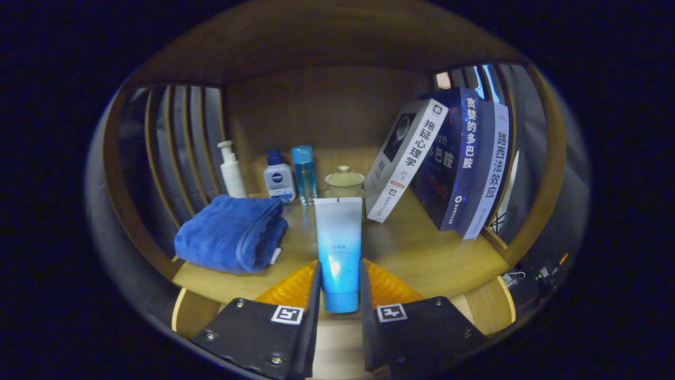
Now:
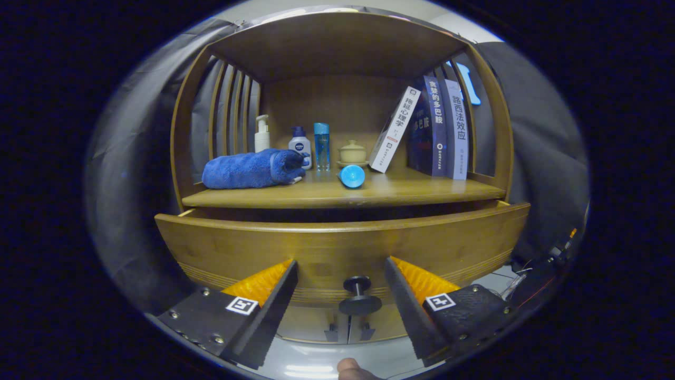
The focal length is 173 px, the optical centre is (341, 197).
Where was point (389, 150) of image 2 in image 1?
[392, 198]
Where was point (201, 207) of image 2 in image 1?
[191, 292]
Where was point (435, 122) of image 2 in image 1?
[462, 167]
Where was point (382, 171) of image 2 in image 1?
[380, 221]
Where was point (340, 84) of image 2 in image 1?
[328, 79]
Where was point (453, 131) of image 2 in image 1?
[483, 184]
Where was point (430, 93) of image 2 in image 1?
[465, 119]
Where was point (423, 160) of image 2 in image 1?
[432, 202]
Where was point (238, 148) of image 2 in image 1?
[204, 191]
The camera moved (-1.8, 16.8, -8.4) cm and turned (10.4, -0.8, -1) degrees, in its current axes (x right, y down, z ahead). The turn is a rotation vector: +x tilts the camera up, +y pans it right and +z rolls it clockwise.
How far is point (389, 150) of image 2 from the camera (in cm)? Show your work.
Match in image 1: (392, 198)
Lens distortion: too large to triangulate
Depth ≈ 35.2 cm
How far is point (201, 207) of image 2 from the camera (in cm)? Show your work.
Match in image 1: (191, 292)
Lens distortion: too large to triangulate
Depth ≈ 20.1 cm
